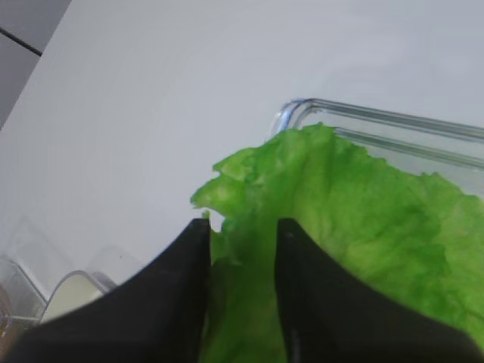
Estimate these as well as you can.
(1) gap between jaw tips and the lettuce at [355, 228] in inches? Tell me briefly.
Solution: The fingertips are 2.0 inches from the lettuce at [355, 228].
